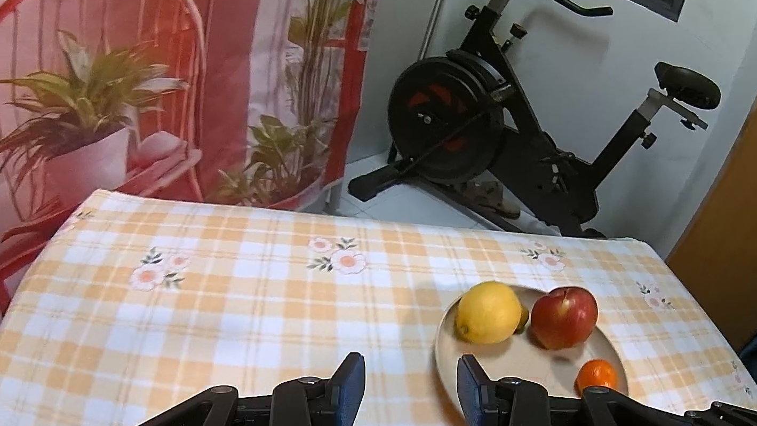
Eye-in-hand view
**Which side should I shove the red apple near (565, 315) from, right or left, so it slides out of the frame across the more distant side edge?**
right

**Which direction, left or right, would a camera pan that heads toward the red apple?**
right

